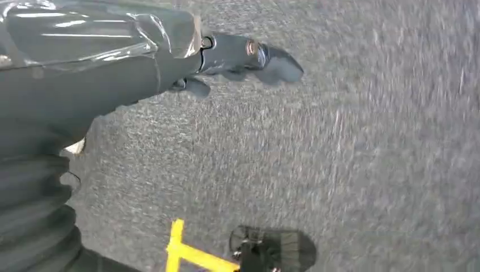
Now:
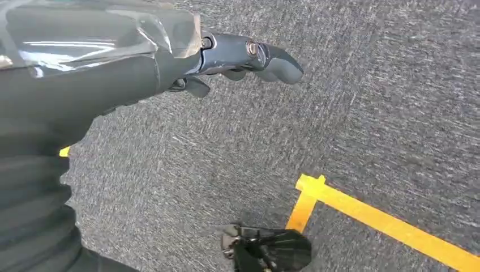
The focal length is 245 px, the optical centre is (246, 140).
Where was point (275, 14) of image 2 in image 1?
out of view
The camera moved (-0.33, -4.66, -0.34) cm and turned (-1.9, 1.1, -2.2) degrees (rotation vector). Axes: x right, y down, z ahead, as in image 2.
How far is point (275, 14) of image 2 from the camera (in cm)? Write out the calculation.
Same point in image 1: out of view, so can't triangulate
Depth ≈ 37.4 cm
